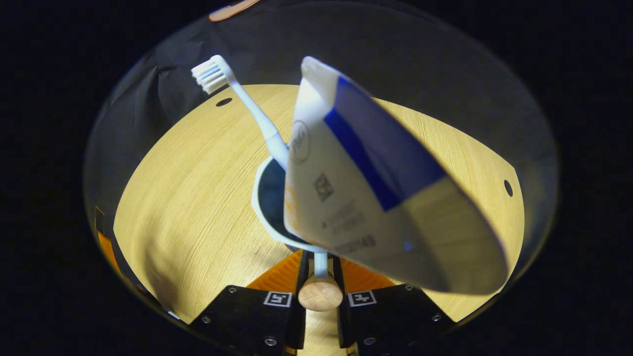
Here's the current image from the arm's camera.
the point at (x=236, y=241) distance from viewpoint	16.0 cm
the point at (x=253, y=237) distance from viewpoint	16.4 cm
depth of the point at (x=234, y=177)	21.5 cm
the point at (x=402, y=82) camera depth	24.9 cm
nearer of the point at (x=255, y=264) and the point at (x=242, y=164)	the point at (x=255, y=264)
